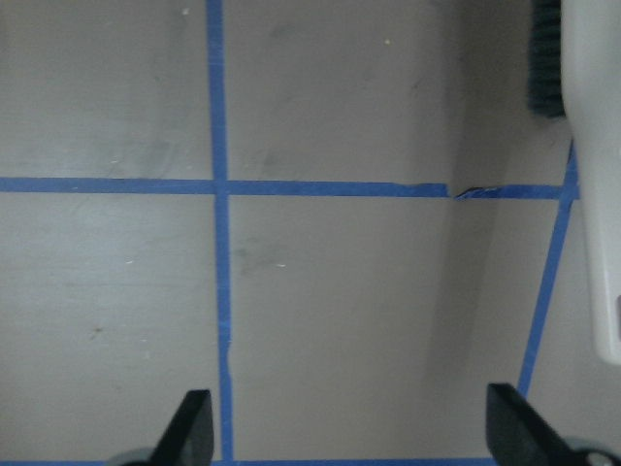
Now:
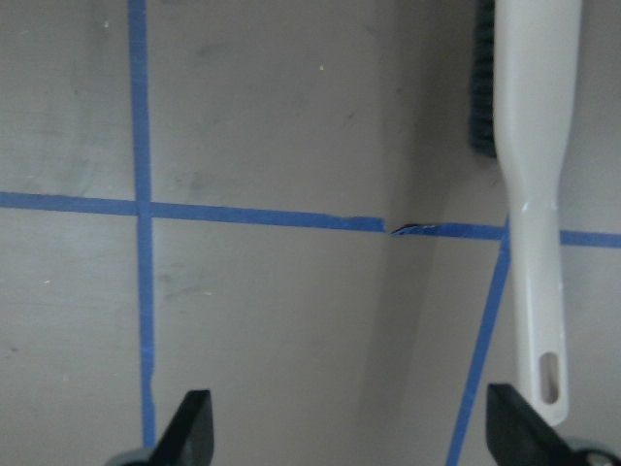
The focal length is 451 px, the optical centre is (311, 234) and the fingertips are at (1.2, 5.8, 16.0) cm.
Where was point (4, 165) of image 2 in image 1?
[90, 152]
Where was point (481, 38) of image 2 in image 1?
[540, 3]
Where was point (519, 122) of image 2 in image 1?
[588, 76]
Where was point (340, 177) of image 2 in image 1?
[405, 146]
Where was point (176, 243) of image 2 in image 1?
[251, 218]
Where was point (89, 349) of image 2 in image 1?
[170, 325]
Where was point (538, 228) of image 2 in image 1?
[609, 177]
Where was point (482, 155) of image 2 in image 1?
[542, 116]
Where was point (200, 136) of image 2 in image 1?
[273, 114]
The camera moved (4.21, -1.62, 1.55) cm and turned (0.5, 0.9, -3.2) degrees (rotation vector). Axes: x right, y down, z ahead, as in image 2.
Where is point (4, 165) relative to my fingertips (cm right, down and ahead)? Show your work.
Same point in image 1: (90, 152)
Lens distortion: small
Without the rotation = (90, 152) rotated by (-0.5, -0.9, 3.2) degrees = (86, 143)
Disparity in x = 86 - 4 = 82 px
Pixels from centre = 86 - 311 = -225 px
Depth = (focal length × move right - pixels from centre × move ahead) / disparity = (451 × 4.21 - (-225) × 1.55) / 82 = (1898.71 - (-348.75)) / 82 = 2247.46 / 82 = 27.4 cm
Right of the camera = (x - centre x) × depth / focal length = (4 - 311) × 27.4 / 451 = -18.7 cm
Down from the camera = (y - centre y) × depth / focal length = (165 - 234) × 27.4 / 451 = -4.2 cm
Offset = (right, down, depth) - fingertips = (-18.7, -4.2, 27.4) - (1.2, 5.8, 16.0) = (-19.9, -10.0, 11.4) cm
Between the fingers? no
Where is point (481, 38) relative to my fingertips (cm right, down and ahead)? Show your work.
Same point in image 1: (540, 3)
Lens distortion: small
Without the rotation = (540, 3) rotated by (-0.5, -0.9, 3.2) degrees = (542, 23)
Disparity in x = 542 - 481 = 61 px
Pixels from centre = 542 - 311 = 231 px
Depth = (focal length × move right - pixels from centre × move ahead) / disparity = (451 × 4.21 - 231 × 1.55) / 61 = (1898.71 - 358.05) / 61 = 1540.66 / 61 = 25.3 cm
Right of the camera = (x - centre x) × depth / focal length = (481 - 311) × 25.3 / 451 = 9.5 cm
Down from the camera = (y - centre y) × depth / focal length = (38 - 234) × 25.3 / 451 = -11.0 cm
Offset = (right, down, depth) - fingertips = (9.5, -11.0, 25.3) - (1.2, 5.8, 16.0) = (8.3, -16.8, 9.3) cm
Between the fingers? no
